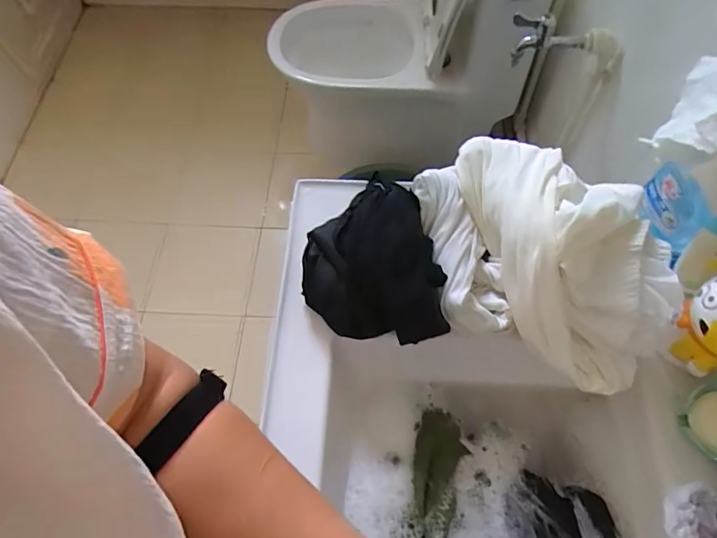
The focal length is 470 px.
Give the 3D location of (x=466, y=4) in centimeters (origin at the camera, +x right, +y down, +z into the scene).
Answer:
(25.5, -62.2, 109.4)

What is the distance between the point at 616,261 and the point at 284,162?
1.369 m

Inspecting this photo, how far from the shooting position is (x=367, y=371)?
22.13 inches

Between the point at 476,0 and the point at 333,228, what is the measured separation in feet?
2.936

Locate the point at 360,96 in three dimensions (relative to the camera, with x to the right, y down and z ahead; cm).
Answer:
(0.5, -43.7, 118.9)

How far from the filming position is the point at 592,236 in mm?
398

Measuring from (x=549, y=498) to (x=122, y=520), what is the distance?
41.5cm

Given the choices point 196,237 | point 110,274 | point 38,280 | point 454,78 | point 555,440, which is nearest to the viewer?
point 38,280

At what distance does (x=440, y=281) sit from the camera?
0.467m

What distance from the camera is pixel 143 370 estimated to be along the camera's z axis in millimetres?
283

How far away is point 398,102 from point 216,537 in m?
1.109

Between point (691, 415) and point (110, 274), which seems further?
point (691, 415)

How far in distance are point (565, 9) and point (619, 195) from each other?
0.935m

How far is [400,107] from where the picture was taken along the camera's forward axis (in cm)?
123.1

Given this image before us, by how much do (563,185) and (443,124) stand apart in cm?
92.8

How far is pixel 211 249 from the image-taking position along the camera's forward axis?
151.9cm

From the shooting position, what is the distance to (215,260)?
153.6 cm

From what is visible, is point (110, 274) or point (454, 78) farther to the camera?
point (454, 78)

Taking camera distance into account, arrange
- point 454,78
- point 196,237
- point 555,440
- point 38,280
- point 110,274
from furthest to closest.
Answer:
1. point 196,237
2. point 454,78
3. point 555,440
4. point 110,274
5. point 38,280

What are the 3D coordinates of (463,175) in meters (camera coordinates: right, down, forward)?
(0.115, -0.101, 0.505)

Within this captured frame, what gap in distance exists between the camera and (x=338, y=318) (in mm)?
482

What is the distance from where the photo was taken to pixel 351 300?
0.473m

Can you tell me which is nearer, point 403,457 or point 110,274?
point 110,274
